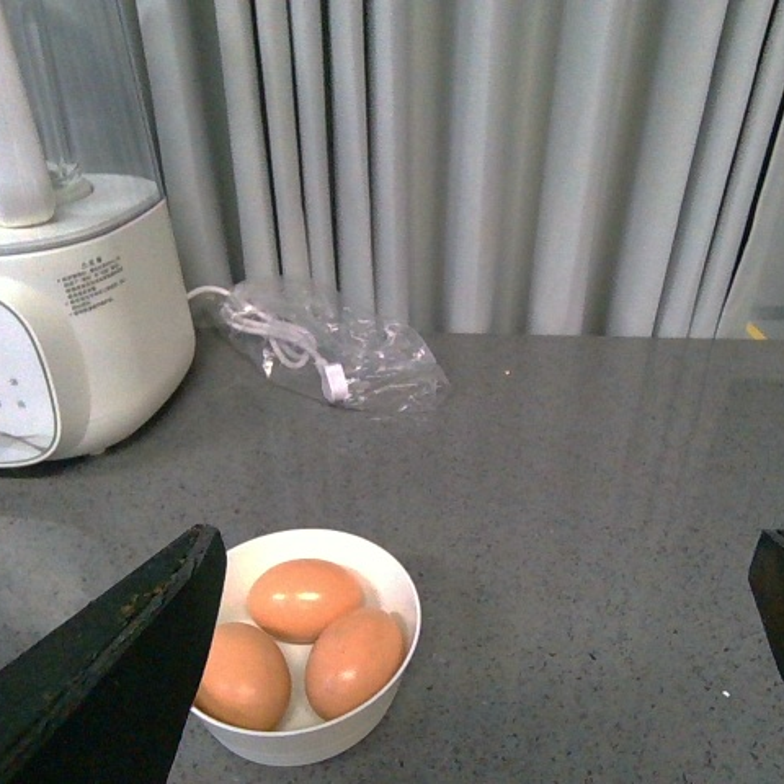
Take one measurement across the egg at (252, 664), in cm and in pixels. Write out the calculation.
Physical size ≈ 4.3 cm
Endpoints: (235, 723), (262, 631)
Apparent size = √((262 - 235)² + (723 - 631)²) = 96 px
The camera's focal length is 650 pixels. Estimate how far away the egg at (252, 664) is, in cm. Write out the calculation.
Distance = focal length × physical size / apparent size = 650 × 4.3 / 96 = 29.1 cm
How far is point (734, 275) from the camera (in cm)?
68.5
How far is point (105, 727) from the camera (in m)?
0.070
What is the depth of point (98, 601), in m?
0.078
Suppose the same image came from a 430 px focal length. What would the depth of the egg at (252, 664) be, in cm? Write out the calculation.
Distance = focal length × physical size / apparent size = 430 × 4.3 / 96 = 19.3 cm
